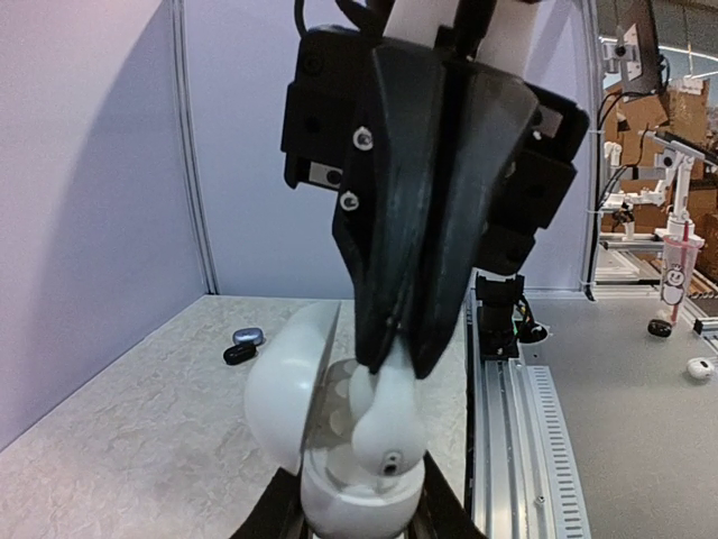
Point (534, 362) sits 23.3 in from the camera.
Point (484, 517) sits 13.1 in from the camera.
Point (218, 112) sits 36.2 in from the camera.
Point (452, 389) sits 22.0 in from the camera.
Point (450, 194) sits 2.8 in from the camera.
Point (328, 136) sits 5.0 in from the camera.
